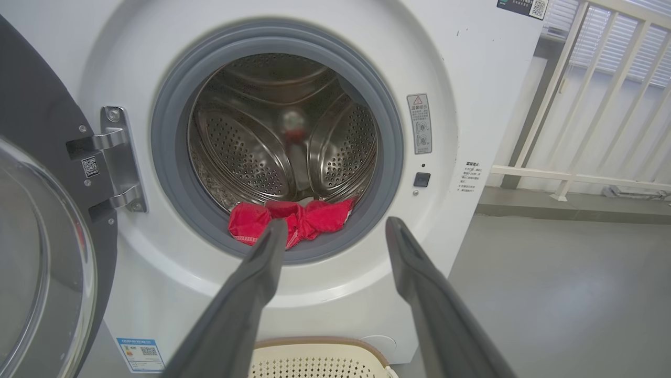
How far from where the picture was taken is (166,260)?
387 mm

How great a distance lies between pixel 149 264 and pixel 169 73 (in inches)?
10.57

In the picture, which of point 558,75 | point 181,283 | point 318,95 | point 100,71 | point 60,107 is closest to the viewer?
point 60,107

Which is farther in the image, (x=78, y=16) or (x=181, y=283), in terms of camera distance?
(x=181, y=283)

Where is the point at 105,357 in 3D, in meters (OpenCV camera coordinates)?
(-0.511, 0.344, 0.533)

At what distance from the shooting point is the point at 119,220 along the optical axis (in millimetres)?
340

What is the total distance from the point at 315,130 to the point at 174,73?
41.4 cm

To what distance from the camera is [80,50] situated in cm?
24.5

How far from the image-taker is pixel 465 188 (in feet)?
1.232

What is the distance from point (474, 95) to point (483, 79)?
0.066 ft

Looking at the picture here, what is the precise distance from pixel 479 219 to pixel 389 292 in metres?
1.095

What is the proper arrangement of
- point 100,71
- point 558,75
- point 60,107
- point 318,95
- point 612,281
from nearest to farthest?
point 60,107
point 100,71
point 318,95
point 612,281
point 558,75

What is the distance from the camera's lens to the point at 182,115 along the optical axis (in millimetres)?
310

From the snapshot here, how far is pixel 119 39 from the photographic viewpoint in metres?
0.258

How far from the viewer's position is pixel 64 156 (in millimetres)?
232

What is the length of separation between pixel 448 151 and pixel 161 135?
14.86 inches

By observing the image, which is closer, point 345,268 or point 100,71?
point 100,71

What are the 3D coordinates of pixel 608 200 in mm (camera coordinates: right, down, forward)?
(1767, -11, 1570)

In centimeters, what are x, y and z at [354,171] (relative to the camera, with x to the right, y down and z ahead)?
(5.3, -8.9, 74.3)

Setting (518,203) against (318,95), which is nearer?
(318,95)

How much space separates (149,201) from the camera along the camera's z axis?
34.7 centimetres

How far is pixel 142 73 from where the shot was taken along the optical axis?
27.8 cm

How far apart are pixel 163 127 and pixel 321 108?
0.411 meters
